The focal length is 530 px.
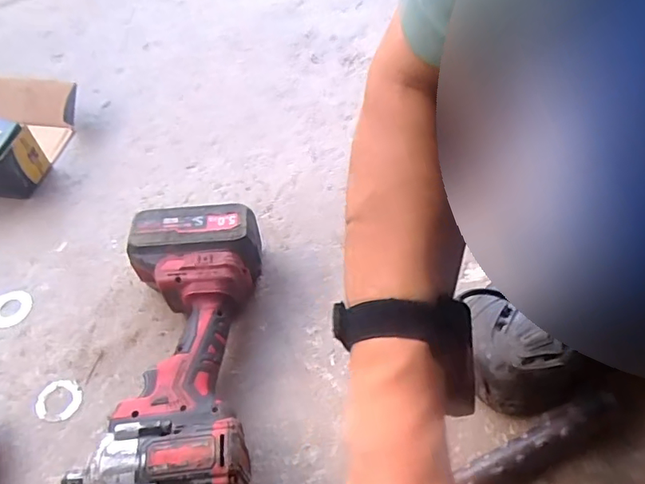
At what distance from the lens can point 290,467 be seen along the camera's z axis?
0.434 meters

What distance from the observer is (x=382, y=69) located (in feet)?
1.007

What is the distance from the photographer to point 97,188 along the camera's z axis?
0.645 metres

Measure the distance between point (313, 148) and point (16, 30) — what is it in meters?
0.556

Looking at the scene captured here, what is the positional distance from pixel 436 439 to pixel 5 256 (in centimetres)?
51.8

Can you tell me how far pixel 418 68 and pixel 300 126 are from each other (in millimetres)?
404

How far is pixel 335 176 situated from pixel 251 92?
0.693 ft

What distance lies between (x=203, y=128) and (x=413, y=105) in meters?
0.444

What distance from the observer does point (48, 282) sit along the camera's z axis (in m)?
0.550

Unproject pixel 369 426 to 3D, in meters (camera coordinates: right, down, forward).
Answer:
(0.024, 0.095, 0.271)

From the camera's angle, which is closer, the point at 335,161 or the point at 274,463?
the point at 274,463

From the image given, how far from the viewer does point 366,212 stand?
30.2cm

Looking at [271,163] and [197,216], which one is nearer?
[197,216]

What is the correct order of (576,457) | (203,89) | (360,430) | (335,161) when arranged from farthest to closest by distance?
(203,89)
(335,161)
(576,457)
(360,430)

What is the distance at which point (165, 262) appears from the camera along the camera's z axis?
0.478 meters

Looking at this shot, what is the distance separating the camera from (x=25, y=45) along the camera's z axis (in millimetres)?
814

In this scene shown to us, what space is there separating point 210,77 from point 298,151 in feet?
0.657

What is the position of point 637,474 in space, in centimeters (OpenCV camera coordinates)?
(24.7, 18.2, 41.7)

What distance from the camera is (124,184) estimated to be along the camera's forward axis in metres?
0.643

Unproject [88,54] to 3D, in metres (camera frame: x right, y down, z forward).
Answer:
(-0.364, -0.291, 0.812)

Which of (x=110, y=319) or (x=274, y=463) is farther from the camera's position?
(x=110, y=319)

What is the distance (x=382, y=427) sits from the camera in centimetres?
26.6

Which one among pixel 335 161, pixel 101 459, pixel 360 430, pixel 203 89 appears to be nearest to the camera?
pixel 360 430
